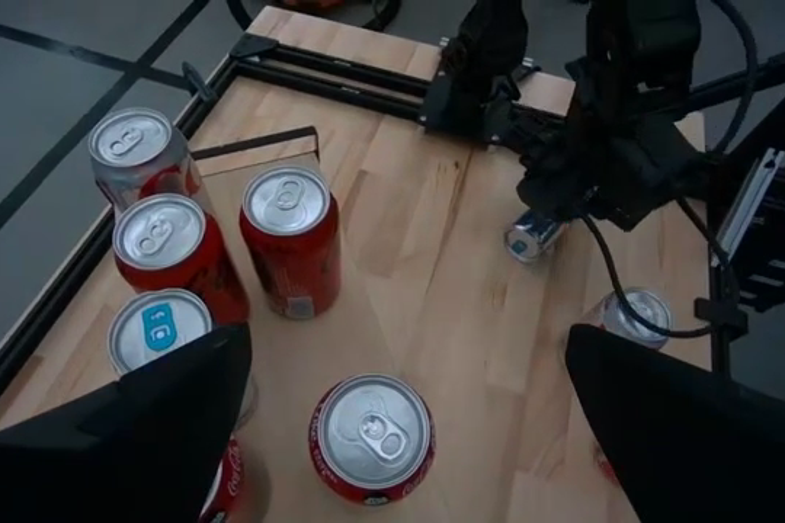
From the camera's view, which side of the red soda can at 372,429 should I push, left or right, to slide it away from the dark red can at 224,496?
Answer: Left
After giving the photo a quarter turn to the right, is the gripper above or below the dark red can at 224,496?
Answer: Below
